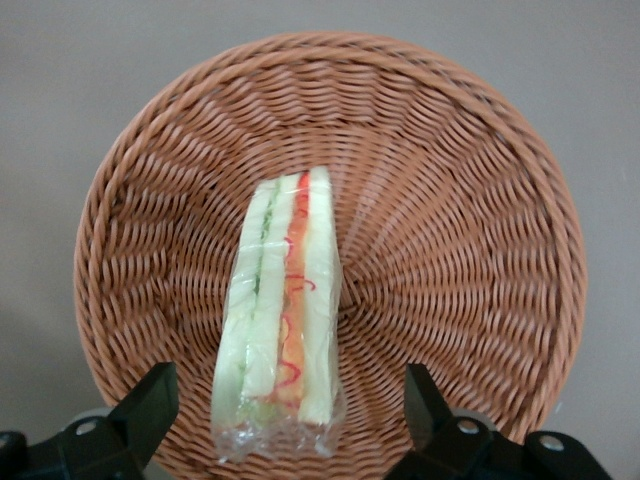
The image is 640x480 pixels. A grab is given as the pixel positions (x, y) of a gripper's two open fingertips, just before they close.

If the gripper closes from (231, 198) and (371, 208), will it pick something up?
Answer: No

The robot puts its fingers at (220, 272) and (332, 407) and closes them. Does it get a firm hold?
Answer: No

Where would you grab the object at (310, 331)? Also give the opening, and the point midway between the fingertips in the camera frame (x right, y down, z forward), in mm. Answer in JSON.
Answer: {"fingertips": [[191, 352], [366, 330]], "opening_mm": 82, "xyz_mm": [-21, 44, 178]}

